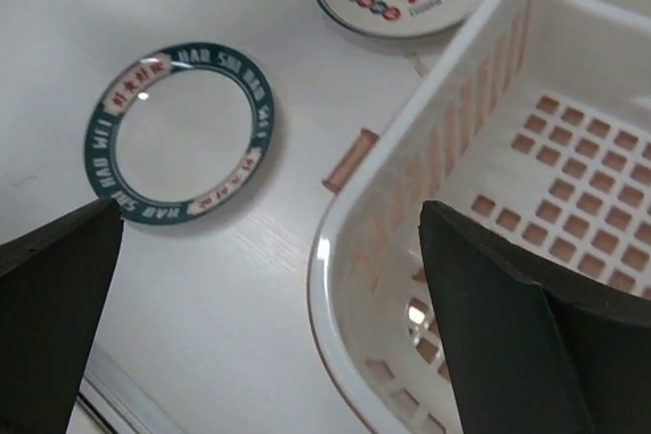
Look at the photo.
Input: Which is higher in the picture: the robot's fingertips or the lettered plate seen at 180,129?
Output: the lettered plate seen at 180,129
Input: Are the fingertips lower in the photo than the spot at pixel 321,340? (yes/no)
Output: no
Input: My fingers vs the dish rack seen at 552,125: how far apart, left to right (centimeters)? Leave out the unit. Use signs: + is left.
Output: -22.8
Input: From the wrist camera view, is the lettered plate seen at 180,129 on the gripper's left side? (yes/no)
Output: yes
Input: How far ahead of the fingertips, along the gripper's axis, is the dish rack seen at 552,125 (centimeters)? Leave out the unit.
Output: 21.6
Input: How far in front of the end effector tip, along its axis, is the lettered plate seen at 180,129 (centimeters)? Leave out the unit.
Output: 27.0
